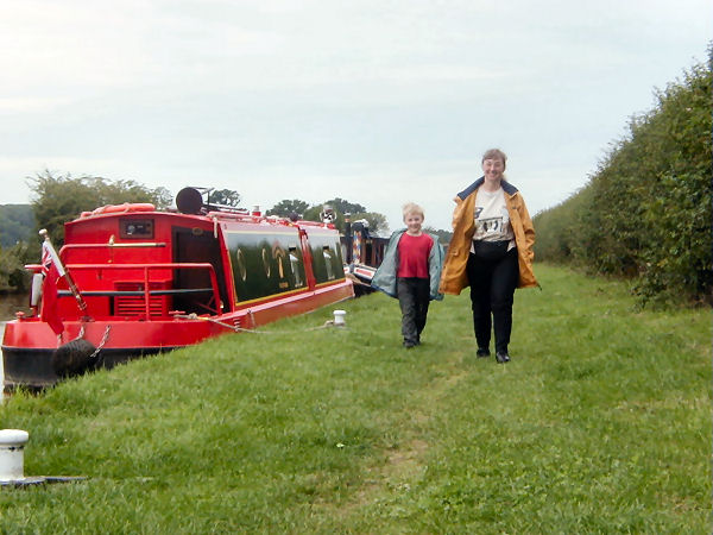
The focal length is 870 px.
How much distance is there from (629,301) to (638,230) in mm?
2178

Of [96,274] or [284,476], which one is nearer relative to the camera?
[284,476]

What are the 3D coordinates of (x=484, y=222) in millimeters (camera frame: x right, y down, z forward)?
(1118, -390, 7621)

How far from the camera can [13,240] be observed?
4431cm

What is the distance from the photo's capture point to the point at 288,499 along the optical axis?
4.07 m

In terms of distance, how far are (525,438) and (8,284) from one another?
1298 inches

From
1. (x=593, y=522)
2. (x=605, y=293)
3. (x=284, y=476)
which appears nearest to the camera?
(x=593, y=522)

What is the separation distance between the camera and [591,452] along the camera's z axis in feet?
14.4

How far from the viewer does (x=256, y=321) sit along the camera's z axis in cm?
1196

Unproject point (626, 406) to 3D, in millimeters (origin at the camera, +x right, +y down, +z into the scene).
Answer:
(1693, 867, 5457)

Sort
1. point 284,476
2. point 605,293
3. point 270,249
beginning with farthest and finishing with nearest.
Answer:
point 605,293 → point 270,249 → point 284,476

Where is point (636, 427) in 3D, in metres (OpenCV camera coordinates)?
(1.55, 0.88, 4.82)

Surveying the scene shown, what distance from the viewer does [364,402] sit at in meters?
6.13

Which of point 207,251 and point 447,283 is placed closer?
point 447,283

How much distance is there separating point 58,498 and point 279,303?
9.63m

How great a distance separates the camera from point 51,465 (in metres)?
4.45

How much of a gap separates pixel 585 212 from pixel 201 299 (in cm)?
1307

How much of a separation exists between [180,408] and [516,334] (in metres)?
5.62

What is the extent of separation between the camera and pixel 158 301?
35.8ft

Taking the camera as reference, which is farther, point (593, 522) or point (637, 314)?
point (637, 314)

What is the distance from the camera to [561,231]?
35688 millimetres

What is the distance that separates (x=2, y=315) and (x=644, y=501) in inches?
970

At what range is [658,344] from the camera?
7.60 meters
